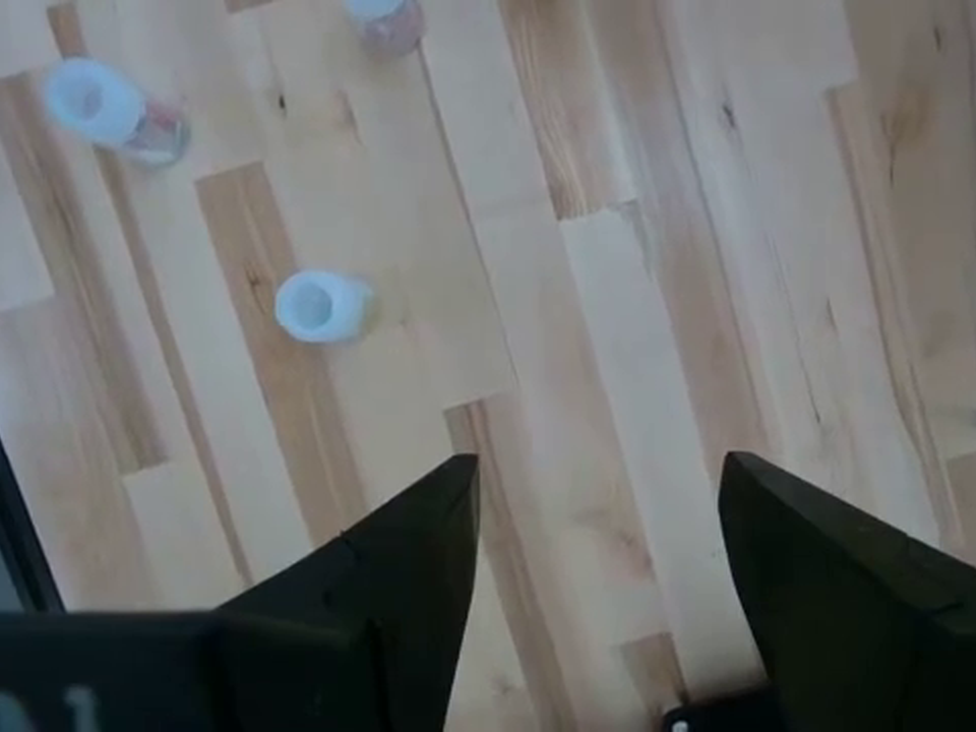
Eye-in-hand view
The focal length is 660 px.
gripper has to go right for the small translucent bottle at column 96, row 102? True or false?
False.
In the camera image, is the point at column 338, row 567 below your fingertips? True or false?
True.
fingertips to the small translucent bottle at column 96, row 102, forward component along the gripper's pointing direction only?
0.210 metres or so.
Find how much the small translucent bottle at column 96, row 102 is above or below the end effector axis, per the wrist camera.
Approximately 0.066 metres up.
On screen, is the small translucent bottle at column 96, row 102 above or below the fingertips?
The small translucent bottle at column 96, row 102 appears above the fingertips in the shot.
